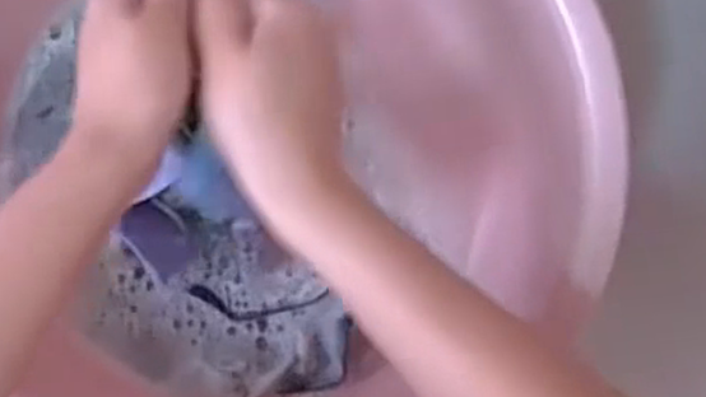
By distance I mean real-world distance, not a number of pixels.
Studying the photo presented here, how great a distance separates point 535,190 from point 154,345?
22.5cm

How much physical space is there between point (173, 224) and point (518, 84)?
7.69 inches

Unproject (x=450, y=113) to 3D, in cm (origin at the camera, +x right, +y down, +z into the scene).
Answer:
(5.6, -5.1, 59.4)

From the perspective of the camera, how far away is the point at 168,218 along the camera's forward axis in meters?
0.52

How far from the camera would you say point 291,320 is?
21.88 inches

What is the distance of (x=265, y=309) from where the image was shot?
55.7 cm

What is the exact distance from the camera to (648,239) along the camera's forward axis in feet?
2.23

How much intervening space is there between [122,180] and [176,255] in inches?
6.60

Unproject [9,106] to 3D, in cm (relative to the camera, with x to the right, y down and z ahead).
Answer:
(-19.5, -5.3, 52.9)

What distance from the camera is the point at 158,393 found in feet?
1.73

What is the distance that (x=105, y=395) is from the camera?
519 mm

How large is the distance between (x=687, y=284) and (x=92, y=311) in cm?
37.9

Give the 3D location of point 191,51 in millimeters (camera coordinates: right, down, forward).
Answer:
(-67, -61, 394)

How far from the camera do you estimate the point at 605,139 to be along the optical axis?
1.441ft

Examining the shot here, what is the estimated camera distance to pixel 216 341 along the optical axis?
1.806 ft

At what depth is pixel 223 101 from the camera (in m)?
0.38
